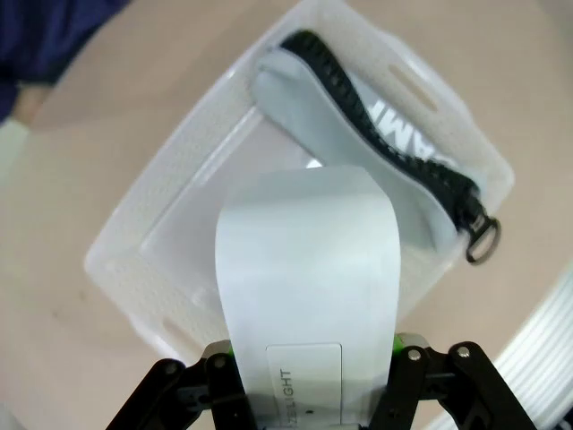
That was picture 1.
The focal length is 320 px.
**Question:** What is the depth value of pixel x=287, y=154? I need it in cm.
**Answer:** 29.3 cm

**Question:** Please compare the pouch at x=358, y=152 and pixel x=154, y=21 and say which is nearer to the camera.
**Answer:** the pouch at x=358, y=152

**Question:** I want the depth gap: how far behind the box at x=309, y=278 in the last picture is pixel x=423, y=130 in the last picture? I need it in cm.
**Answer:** 17.8 cm

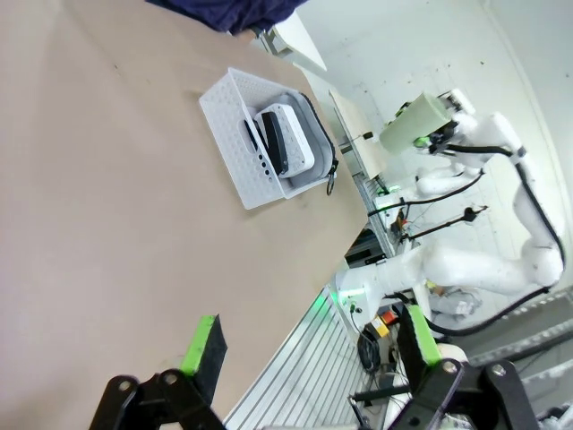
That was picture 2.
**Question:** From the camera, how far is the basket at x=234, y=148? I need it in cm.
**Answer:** 46.8 cm

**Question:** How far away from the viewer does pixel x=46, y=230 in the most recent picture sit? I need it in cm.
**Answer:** 21.9 cm

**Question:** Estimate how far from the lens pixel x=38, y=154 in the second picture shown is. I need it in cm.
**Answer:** 22.7 cm

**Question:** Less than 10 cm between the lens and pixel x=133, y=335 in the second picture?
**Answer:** nope

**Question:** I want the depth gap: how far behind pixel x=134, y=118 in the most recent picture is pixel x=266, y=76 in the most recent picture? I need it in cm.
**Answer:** 41.5 cm

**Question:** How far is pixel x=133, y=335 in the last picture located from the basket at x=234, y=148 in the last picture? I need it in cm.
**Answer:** 30.2 cm

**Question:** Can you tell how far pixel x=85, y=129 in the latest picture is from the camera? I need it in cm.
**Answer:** 28.2 cm

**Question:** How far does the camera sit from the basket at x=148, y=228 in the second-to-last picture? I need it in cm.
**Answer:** 29.4 cm

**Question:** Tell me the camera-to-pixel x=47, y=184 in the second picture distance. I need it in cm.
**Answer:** 23.1 cm

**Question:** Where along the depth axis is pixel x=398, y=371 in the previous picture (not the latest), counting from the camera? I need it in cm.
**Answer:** 9.2 cm

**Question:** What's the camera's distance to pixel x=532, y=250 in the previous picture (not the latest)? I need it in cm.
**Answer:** 29.2 cm

